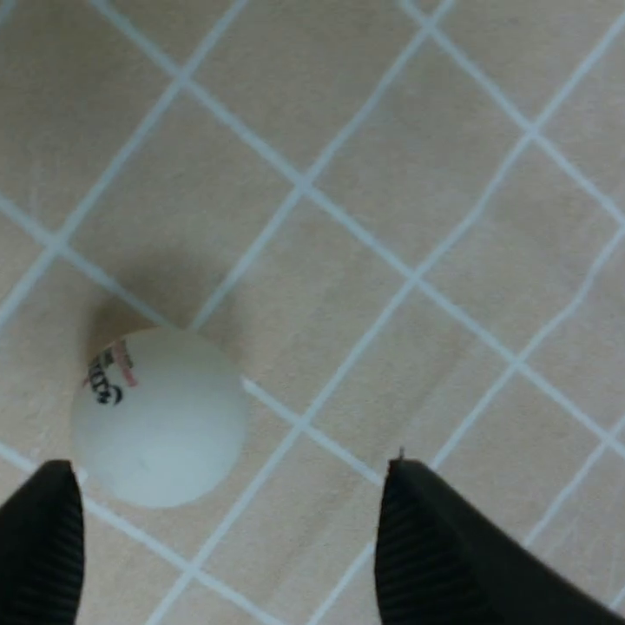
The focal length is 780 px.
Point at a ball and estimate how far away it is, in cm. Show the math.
Position in the image: (161, 400)
Endpoints: (160, 328), (160, 507)
Span in the image = 507 − 328 = 179 px
Real span ≈ 3.8 cm
Distance from the camera = focal length × real span / span in the image = 780 × 3.8 / 179 = 16.6 cm
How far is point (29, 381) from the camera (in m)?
0.190
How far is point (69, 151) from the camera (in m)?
0.182
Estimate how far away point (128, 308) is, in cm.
19.1
